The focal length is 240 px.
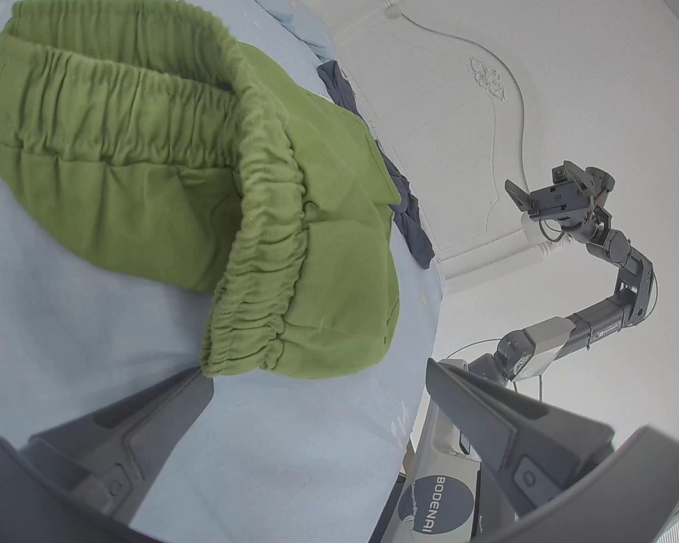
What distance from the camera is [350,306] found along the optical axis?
0.355ft

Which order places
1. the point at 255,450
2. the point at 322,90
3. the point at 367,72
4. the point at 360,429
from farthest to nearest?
the point at 367,72, the point at 322,90, the point at 360,429, the point at 255,450

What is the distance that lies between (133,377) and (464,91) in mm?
1181

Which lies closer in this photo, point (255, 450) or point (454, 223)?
point (255, 450)

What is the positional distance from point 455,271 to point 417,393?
28.05 inches

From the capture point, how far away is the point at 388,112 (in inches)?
35.25

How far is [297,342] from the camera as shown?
0.328 ft

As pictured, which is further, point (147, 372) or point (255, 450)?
point (255, 450)

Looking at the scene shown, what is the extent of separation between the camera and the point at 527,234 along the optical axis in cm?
74.7

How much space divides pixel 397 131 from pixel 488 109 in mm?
390

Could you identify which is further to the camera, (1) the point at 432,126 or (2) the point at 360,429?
(1) the point at 432,126

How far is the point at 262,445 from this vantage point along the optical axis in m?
0.10

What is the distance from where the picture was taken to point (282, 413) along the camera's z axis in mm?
114

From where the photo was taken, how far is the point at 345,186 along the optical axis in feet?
0.35

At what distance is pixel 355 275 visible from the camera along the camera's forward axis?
4.14 inches

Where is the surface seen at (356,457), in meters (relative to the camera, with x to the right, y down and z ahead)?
(0.015, 0.136, 0.148)

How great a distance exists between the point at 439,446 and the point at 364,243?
31.4cm

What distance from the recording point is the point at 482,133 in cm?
75.2

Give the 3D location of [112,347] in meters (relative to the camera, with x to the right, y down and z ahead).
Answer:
(-0.079, 0.029, 0.059)

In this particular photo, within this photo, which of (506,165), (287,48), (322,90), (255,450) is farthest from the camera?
(506,165)

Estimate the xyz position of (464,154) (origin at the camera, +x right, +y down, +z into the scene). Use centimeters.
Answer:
(49.6, -44.4, 80.1)

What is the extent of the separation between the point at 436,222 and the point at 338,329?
2.969ft

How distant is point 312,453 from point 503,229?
0.96 m
